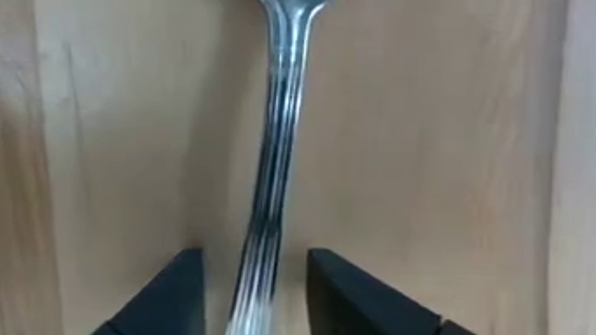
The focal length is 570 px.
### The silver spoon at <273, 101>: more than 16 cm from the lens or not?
No

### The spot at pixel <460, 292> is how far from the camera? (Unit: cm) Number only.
11.7

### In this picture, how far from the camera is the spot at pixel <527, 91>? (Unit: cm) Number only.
11.0

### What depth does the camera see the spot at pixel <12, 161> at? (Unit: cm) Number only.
9.2

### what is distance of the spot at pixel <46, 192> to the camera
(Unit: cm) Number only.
9.4

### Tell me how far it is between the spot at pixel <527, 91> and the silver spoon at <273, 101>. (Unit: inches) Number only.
1.8

